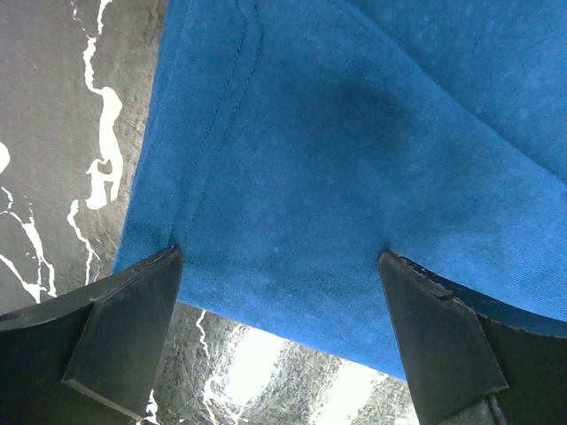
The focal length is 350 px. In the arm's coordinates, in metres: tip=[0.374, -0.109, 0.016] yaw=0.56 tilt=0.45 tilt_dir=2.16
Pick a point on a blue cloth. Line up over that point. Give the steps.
Blue cloth: at (325, 133)
Where the gripper would land: (280, 259)
Offset right in the image ≈ 0.016 m
Offset up in the image ≈ 0.054 m
Image right, in the arm's axes = (cos(yaw), sin(yaw)) = (cos(0.56), sin(0.56)) = (0.847, 0.531)
Image up, in the arm's axes = (-sin(yaw), cos(yaw)) = (-0.531, 0.847)
Move = offset right × image right + offset up × image up = 0.016 × (0.847, 0.531) + 0.054 × (-0.531, 0.847) = (-0.015, 0.054) m
Goal = tip + move = (0.374, -0.109) + (-0.015, 0.054) = (0.359, -0.055) m
Distance to move = √((-0.015)² + 0.054²) = 0.056 m
Lined up to begin with (within 0.02 m)? 0.056 ≥ 0.02, so no
